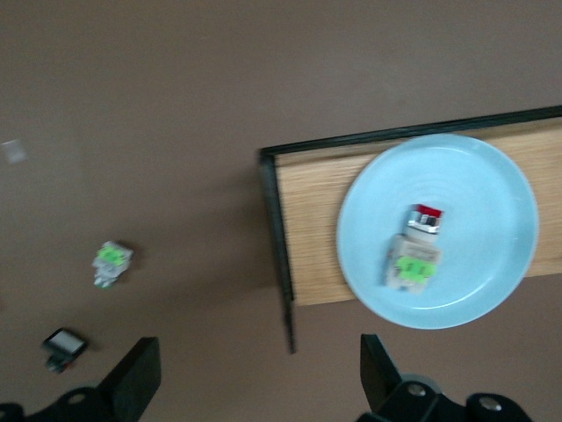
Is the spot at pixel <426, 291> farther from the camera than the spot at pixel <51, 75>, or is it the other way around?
the spot at pixel <51, 75>
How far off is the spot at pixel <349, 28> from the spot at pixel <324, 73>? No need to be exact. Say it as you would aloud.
seven centimetres
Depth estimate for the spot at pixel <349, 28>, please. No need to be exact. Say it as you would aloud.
forty-five centimetres
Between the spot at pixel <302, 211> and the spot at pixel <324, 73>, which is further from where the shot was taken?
the spot at pixel <324, 73>
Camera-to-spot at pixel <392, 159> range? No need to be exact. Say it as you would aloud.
thirty-one centimetres
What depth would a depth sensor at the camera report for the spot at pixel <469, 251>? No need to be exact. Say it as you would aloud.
thirty-three centimetres
